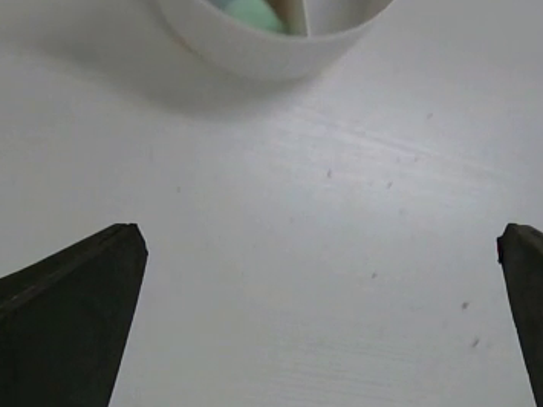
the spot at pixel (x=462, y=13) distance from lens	43.6cm
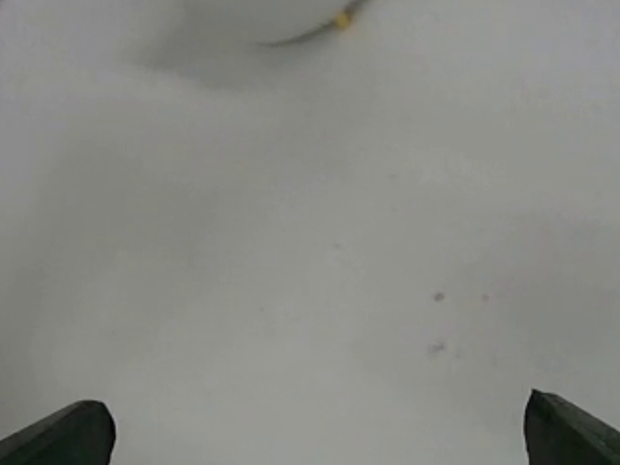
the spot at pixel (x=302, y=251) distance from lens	42.9cm
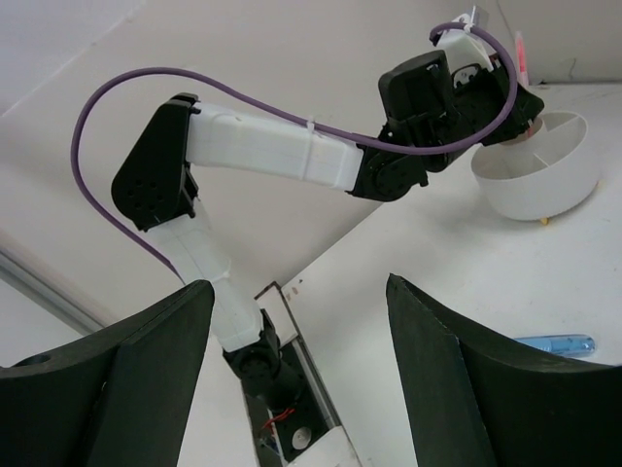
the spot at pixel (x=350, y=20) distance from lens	71.4cm
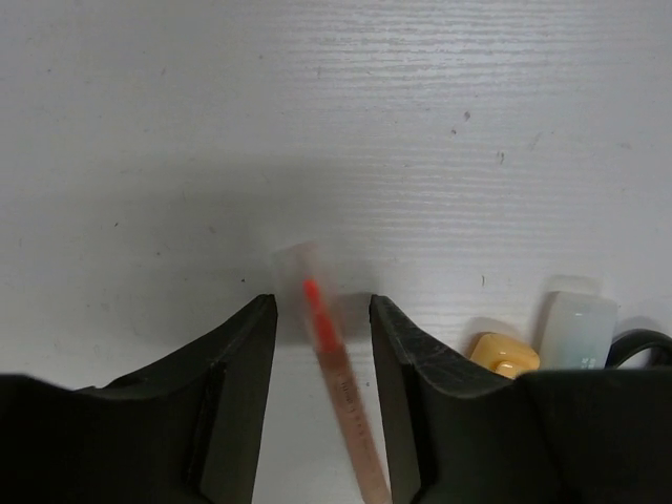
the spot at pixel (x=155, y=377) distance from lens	7.5cm
